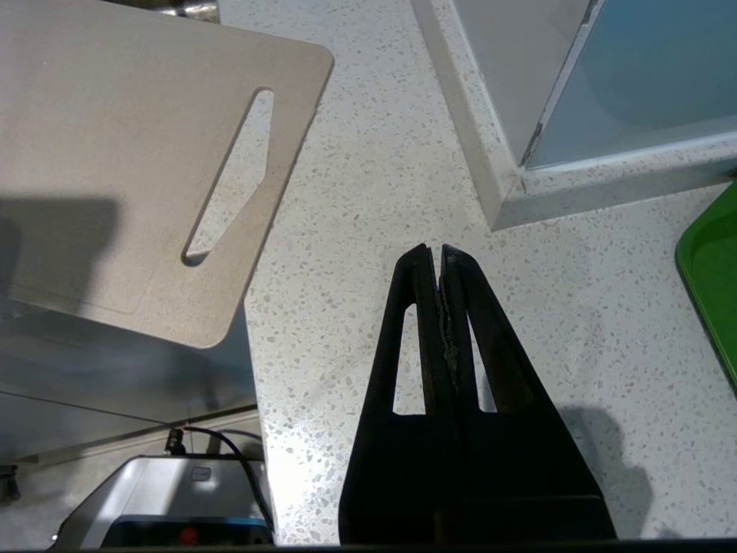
camera to the surface at column 355, row 361 distance pls
Measure in millimetres. No need to be exact.

Roughly 288 mm.

Give me the range from the camera to the surface at column 348, row 84. Measure in millimetres. No need to be exact.

About 361 mm from the camera.

depth from camera for the surface at column 317, row 76
Measure in millimetres. No need to be exact.

It's roughly 364 mm from the lens.

What's the z-distance of the surface at column 286, row 455 from the camera? Measure in millimetres. No need to be exact.

It's roughly 271 mm from the lens.

Which one's nearer, the surface at column 36, row 473 or the surface at column 7, row 366?

It looks like the surface at column 7, row 366 is nearer.

What's the camera's distance to the surface at column 214, row 243? Measure in millimetres. No need to be exact.

321 mm.

Roughly how far is the surface at column 214, row 243 from the surface at column 7, row 366 in the actual scene? Measure in millimetres. No need to be exact.

Estimated: 347 mm.

In three-dimensional space, how far apart are the surface at column 317, row 76 and the surface at column 348, row 84? Measure in millimetres. No need to be exact.

24 mm or so.

